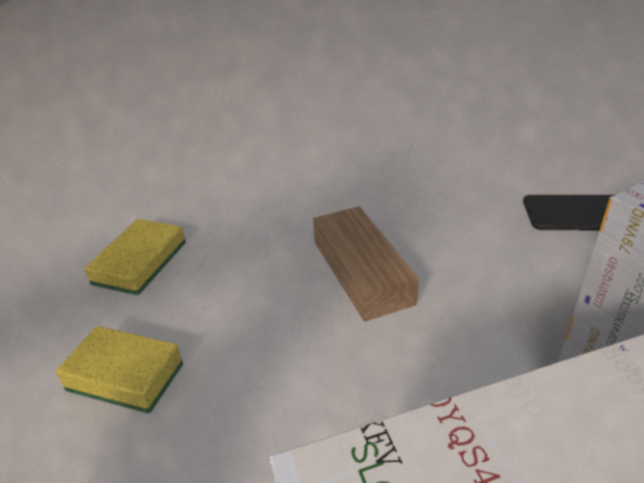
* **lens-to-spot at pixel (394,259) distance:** 53.8 cm
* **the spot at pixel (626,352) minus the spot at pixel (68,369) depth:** -22.1 cm
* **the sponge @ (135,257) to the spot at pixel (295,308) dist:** 18.5 cm
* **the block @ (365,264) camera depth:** 53.5 cm
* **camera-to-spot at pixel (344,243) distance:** 56.3 cm
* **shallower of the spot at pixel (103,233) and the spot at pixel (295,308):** The spot at pixel (295,308)
